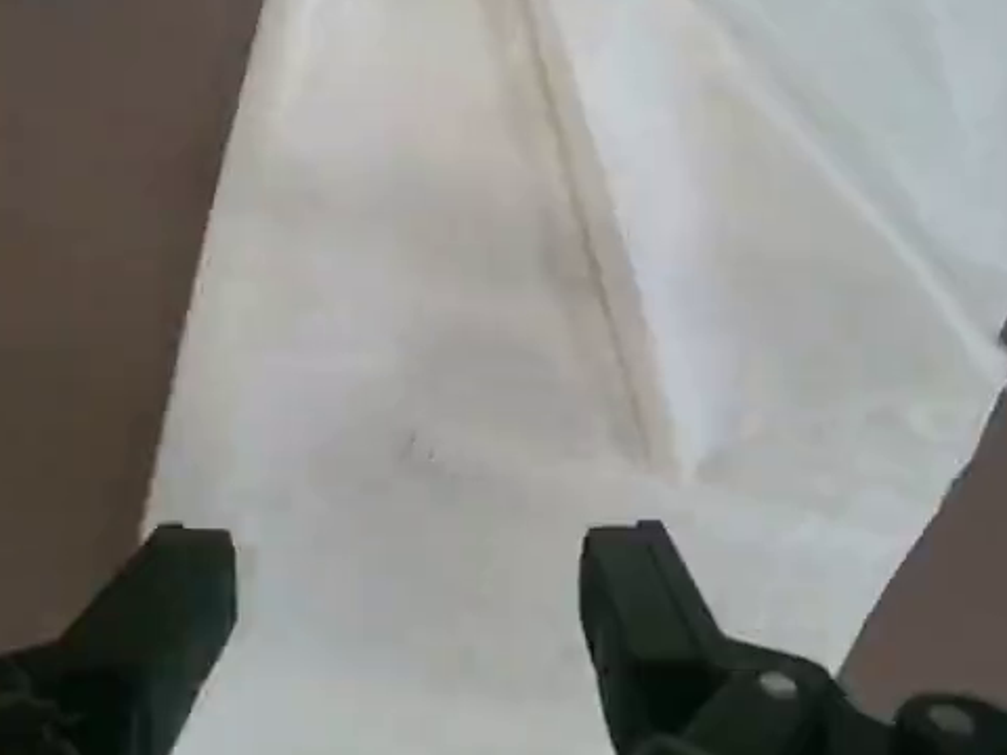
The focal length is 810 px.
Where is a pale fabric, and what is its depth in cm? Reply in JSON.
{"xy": [676, 99], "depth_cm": 42.1}
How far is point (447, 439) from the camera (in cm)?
47.1
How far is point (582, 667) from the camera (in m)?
0.512
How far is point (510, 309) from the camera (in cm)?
45.1
